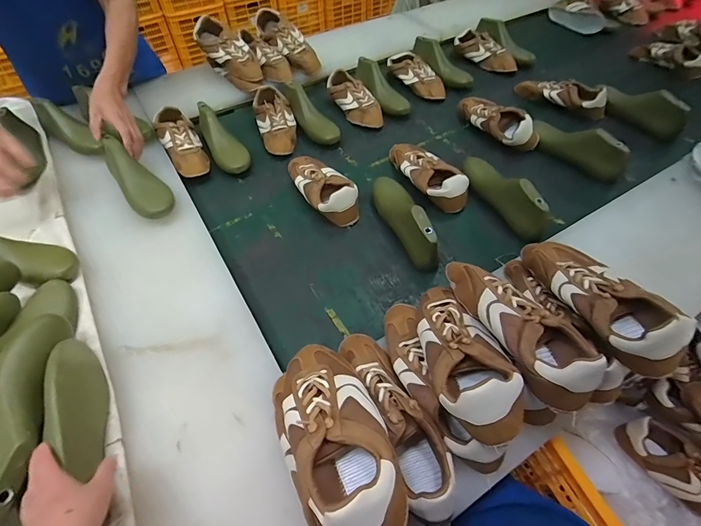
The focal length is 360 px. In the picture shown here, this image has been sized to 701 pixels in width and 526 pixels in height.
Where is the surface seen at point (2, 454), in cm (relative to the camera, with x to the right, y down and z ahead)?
(-41.3, 22.7, 43.3)

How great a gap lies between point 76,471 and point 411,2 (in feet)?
7.84

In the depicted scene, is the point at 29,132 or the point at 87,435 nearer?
the point at 87,435

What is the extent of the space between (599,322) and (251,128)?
952mm

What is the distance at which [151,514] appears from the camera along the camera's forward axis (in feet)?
1.46

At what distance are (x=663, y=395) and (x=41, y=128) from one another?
1630mm

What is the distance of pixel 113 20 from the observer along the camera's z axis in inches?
32.03

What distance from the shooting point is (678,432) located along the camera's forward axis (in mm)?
777

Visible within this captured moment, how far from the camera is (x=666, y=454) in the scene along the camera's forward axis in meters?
0.74

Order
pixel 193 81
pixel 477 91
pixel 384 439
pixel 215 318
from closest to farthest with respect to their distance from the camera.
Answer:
pixel 384 439 → pixel 215 318 → pixel 193 81 → pixel 477 91

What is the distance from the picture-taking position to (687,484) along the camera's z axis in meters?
0.71

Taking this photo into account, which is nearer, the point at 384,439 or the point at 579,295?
the point at 384,439

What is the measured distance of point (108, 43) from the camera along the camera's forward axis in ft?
2.66

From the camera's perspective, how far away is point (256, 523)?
449 millimetres

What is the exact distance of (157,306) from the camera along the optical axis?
2.050 ft

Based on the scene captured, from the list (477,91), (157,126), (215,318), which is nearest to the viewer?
(215,318)

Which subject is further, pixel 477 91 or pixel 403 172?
pixel 477 91

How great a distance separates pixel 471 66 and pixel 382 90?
1.445ft

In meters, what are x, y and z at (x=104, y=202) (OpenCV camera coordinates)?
(-0.509, -0.125, 0.754)

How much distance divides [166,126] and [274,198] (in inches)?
13.92

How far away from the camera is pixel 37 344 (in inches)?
20.23

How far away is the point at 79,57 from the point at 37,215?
454mm

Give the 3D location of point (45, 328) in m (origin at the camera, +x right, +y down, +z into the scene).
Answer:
(-0.443, 0.095, 0.530)
